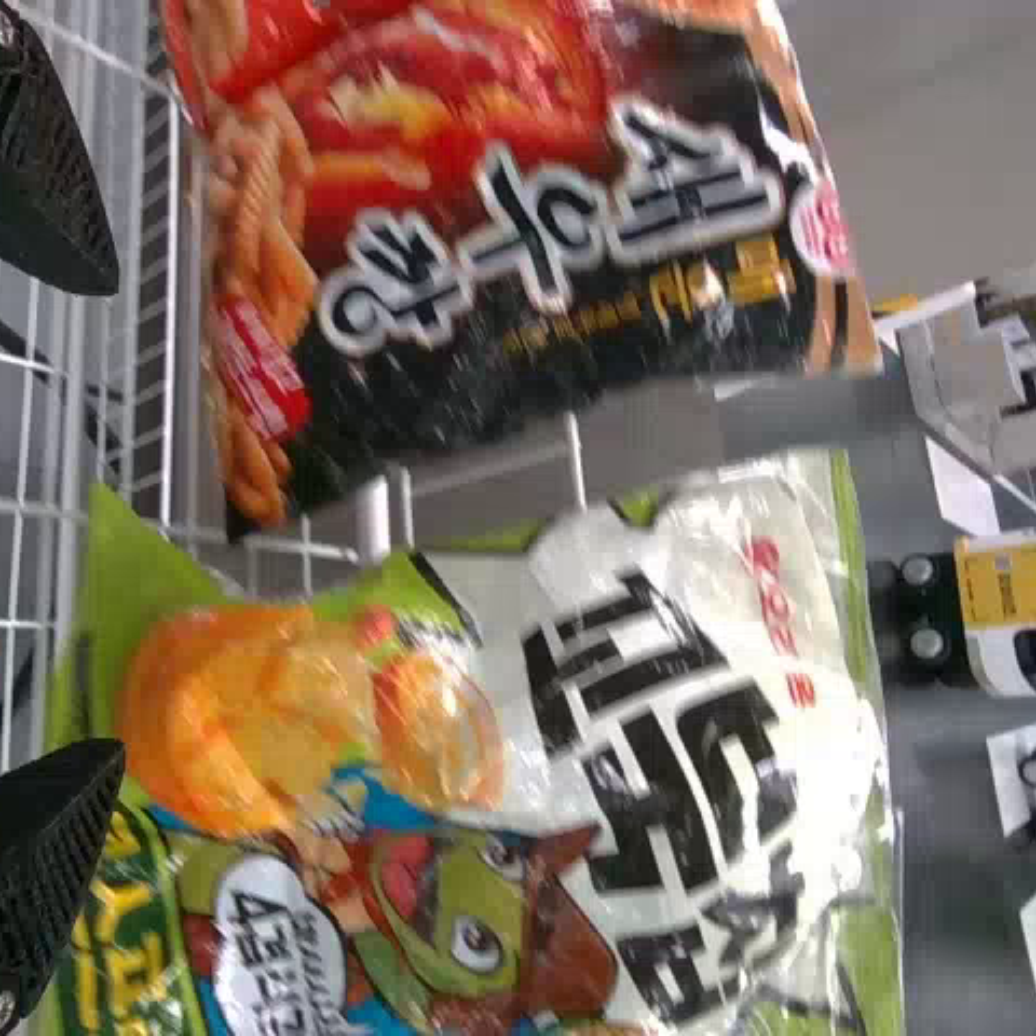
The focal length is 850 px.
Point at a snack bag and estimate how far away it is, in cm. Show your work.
Pixel: (491, 214)
Edge pixels: (204, 266), (826, 165)
Span in pixels = sqrt((826 - 204)^2 + (266 - 165)^2) = 630 px
True span: about 19.0 cm
Distance = focal length * true span / span in pixels = 850 * 19.0 / 630 = 25.6 cm
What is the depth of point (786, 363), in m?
0.22
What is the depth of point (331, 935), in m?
0.21
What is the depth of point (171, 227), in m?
0.30
